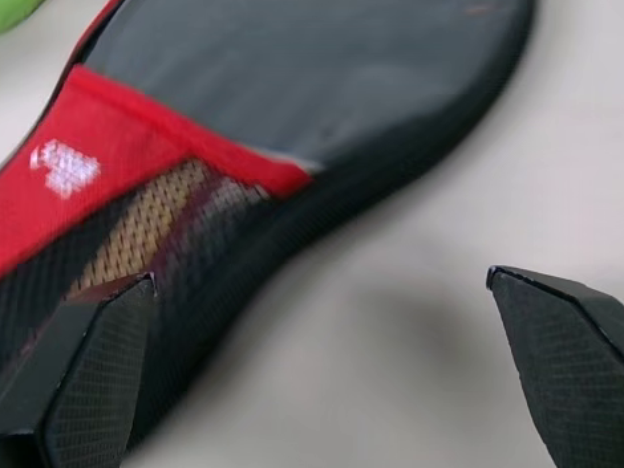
Find the depth of pixel (45, 237). Pixel (45, 237) sits about 0.170 metres away.
Guess how far pixel (16, 179) is from the lens. I'd estimate 0.186 metres.
I want to know how far pixel (56, 385) is from the camera. 0.060 metres, roughly.
Camera distance of pixel (255, 137)? Roughly 0.178 metres.
